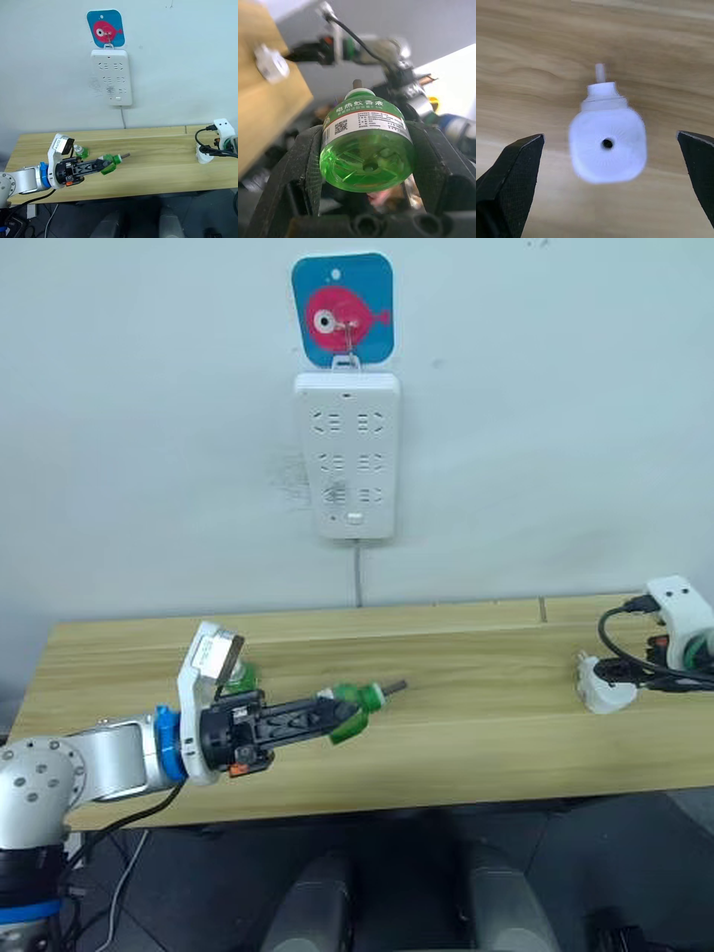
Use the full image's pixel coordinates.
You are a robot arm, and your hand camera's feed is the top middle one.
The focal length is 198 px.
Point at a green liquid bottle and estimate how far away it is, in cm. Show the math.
Position in the image: (365, 149)
Edge pixels: (322, 136), (412, 145)
Apparent span = √((412 - 322)² + (145 - 136)²) = 90 px
Real span ≈ 3.8 cm
Distance = focal length × real span / apparent span = 198 × 3.8 / 90 = 8.4 cm
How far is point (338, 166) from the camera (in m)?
0.087
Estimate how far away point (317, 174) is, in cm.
8.3
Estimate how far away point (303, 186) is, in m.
0.063
